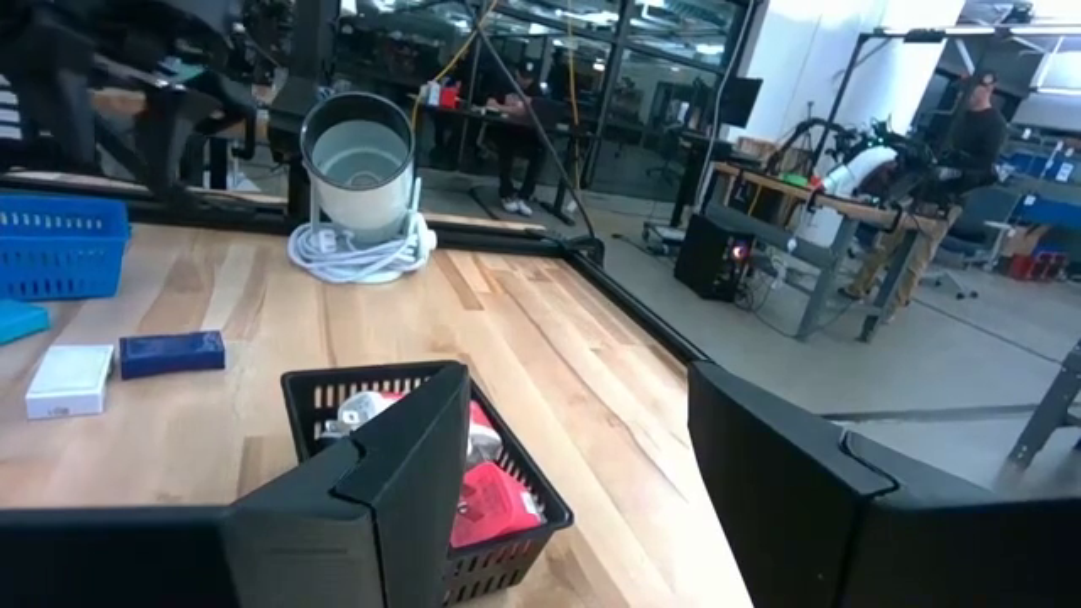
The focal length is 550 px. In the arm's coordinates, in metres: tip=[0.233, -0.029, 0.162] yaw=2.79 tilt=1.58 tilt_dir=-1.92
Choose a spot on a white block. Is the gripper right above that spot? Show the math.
White block: pixel (65, 394)
Where the gripper would land: below the image
Offset right in the image: about -0.269 m
Offset up in the image: about 0.186 m
Image right, in the arm's axes = (cos(yaw), sin(yaw)) = (cos(2.79), sin(2.79)) = (-0.939, 0.344)
Image up, in the arm's axes = (-sin(yaw), cos(yaw)) = (-0.344, -0.939)
Move = offset right * image right + offset up * image up = -0.269 * (-0.939, 0.344) + 0.186 * (-0.344, -0.939) = (0.189, -0.267) m
Target = tip + move = (0.233, -0.029) + (0.189, -0.267) = (0.422, -0.296) m
Distance to move = sqrt(0.189^2 + (-0.267)^2) = 0.327 m
Lined up (within 0.02 m)? 0.327 >= 0.02, so no
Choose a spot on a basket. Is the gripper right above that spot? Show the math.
Basket: pixel (490, 564)
Where the gripper would land: below the image
Offset right in the image: about -0.008 m
Offset up in the image: about 0.100 m
Image right, in the arm's axes = (cos(yaw), sin(yaw)) = (cos(2.79), sin(2.79)) = (-0.939, 0.344)
Image up, in the arm's axes = (-sin(yaw), cos(yaw)) = (-0.344, -0.939)
Move = offset right * image right + offset up * image up = -0.008 * (-0.939, 0.344) + 0.100 * (-0.344, -0.939) = (-0.027, -0.097) m
Target = tip + move = (0.233, -0.029) + (-0.027, -0.097) = (0.206, -0.126) m
Distance to move = sqrt((-0.027)^2 + (-0.097)^2) = 0.101 m
Lined up (within 0.02 m)? 0.101 >= 0.02, so no
